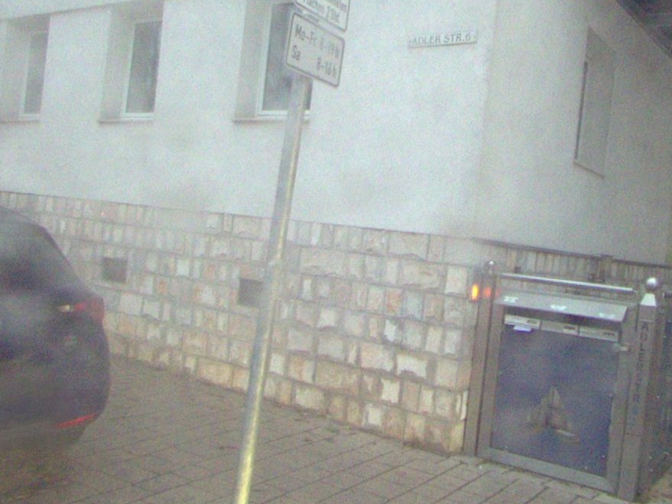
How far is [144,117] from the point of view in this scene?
781cm

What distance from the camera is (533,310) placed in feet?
18.4

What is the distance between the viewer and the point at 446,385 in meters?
5.26

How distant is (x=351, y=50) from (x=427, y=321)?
2476 millimetres

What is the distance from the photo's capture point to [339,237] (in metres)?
5.93

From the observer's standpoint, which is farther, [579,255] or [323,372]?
[579,255]

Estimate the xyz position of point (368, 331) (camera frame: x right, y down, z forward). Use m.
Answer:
(0.25, 0.58, 5.69)

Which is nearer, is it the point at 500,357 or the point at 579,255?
the point at 500,357

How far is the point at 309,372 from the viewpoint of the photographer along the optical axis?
5968 mm

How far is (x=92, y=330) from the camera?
4.10m

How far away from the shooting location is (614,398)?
477 centimetres

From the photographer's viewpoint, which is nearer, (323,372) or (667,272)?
(323,372)

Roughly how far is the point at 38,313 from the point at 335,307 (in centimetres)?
260

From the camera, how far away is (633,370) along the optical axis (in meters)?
4.70

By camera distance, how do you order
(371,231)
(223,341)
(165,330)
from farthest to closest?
(165,330), (223,341), (371,231)

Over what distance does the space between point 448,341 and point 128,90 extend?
15.1 ft

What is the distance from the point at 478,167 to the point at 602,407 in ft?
5.76

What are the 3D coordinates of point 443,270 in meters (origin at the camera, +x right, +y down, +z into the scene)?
(0.77, 0.13, 5.34)

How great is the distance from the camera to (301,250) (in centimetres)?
619

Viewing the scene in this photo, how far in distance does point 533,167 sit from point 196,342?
329cm

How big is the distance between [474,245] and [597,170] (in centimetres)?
260

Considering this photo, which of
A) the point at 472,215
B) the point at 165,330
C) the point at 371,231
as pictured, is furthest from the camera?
the point at 165,330

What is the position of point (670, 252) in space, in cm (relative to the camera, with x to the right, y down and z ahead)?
(422, 0, 930)
